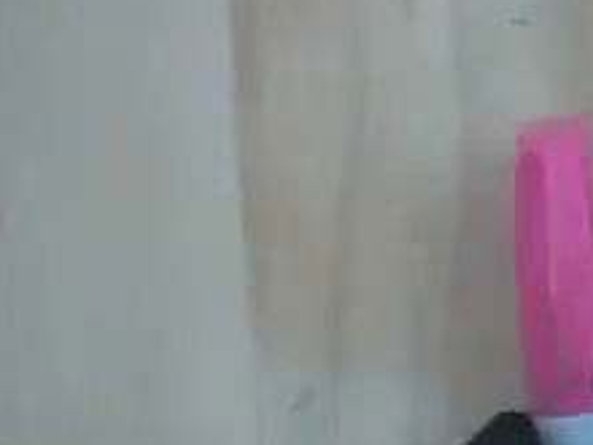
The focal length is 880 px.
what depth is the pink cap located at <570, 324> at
9.9 centimetres
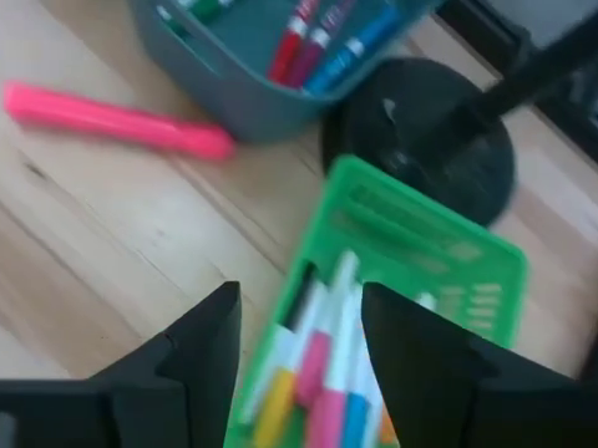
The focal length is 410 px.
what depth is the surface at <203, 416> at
6.6 centimetres
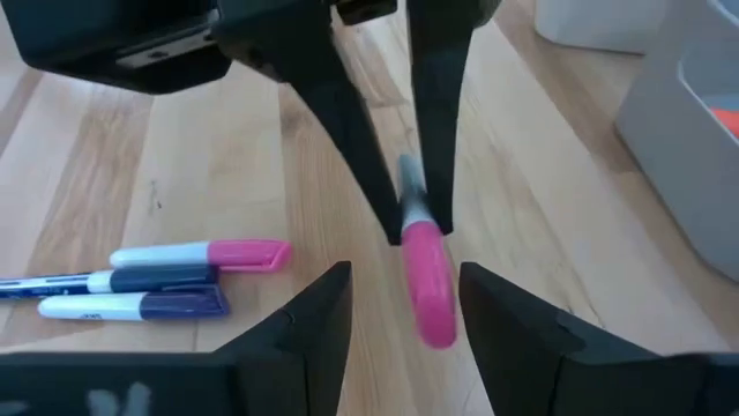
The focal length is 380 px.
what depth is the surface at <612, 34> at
24.3 centimetres
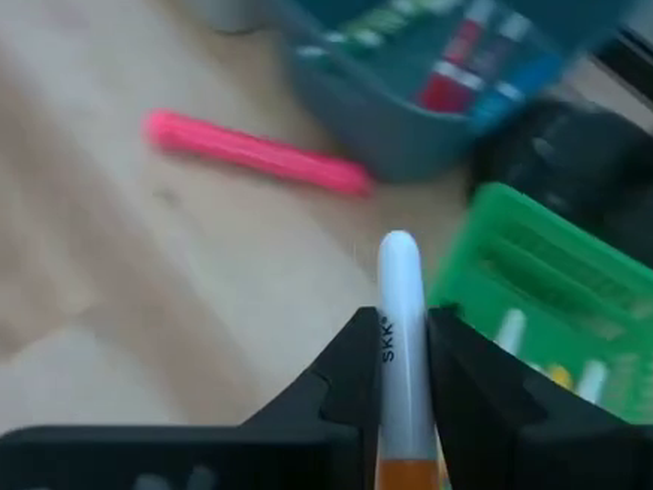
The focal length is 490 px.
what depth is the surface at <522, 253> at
22.8 centimetres
